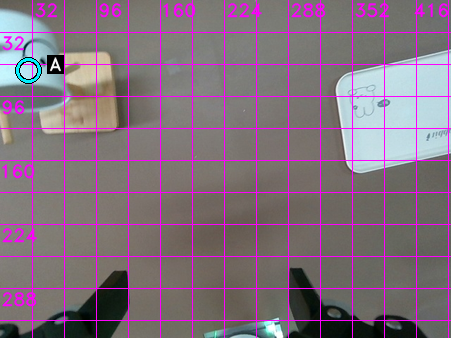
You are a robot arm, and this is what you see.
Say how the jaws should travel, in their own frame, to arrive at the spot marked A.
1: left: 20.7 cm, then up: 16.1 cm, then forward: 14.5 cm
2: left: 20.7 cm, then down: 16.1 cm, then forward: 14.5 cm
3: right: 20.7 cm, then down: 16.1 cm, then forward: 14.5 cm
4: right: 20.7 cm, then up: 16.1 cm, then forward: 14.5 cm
1
